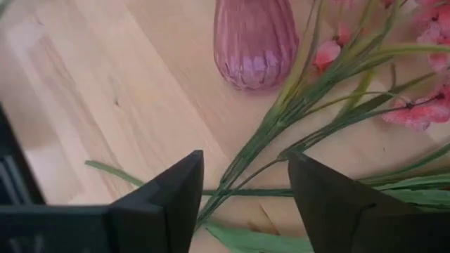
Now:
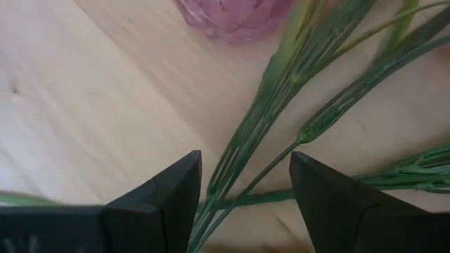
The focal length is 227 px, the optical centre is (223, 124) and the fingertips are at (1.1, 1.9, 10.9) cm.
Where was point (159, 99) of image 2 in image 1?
[199, 120]
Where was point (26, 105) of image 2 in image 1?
[121, 113]
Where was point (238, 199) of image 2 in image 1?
[235, 189]
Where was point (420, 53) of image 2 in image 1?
[362, 118]
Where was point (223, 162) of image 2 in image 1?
[232, 165]
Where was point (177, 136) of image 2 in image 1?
[207, 144]
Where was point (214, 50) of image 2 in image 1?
[237, 97]
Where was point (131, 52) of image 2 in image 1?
[186, 89]
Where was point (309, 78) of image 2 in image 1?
[289, 124]
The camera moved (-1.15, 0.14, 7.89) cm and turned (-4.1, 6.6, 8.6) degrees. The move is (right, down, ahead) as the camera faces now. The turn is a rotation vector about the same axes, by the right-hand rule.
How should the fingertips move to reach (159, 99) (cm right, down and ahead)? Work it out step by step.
In image 1: (199, 120)
Lens distortion: small
Corrected for the turn = (199, 120) rotated by (4.1, -6.6, -8.6) degrees = (171, 109)
Disparity in x = 171 - 159 = 12 px
Pixels from centre = 171 - 223 = -52 px
Depth = (focal length · move right - pixels from centre · move ahead) / disparity = (227 · (-1.15) - (-52) · 7.89) / 12 = (-261.05 - (-410.28)) / 12 = 149.23 / 12 = 12.4 cm
Right of the camera = (x - centre x) · depth / focal length = (159 - 223) · 12.4 / 227 = -3.5 cm
Down from the camera = (y - centre y) · depth / focal length = (99 - 124) · 12.4 / 227 = -1.4 cm
Offset = (right, down, depth) - fingertips = (-3.5, -1.4, 12.4) - (1.1, 1.9, 10.9) = (-4.6, -3.3, 1.5) cm
Between the fingers? no
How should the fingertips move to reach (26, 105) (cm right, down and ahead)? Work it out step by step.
In image 1: (121, 113)
Lens distortion: small
Corrected for the turn = (121, 113) rotated by (4.1, -6.6, -8.6) degrees = (86, 114)
Disparity in x = 86 - 26 = 60 px
Pixels from centre = 86 - 223 = -137 px
Depth = (focal length · move right - pixels from centre · move ahead) / disparity = (227 · (-1.15) - (-137) · 7.89) / 60 = (-261.05 - (-1080.93)) / 60 = 819.88 / 60 = 13.7 cm
Right of the camera ≈ -12.1 cm
Down from the camera ≈ -1.2 cm
Offset = (right, down, depth) - fingertips = (-12.1, -1.2, 13.7) - (1.1, 1.9, 10.9) = (-13.2, -3.1, 2.8) cm
Between the fingers? no
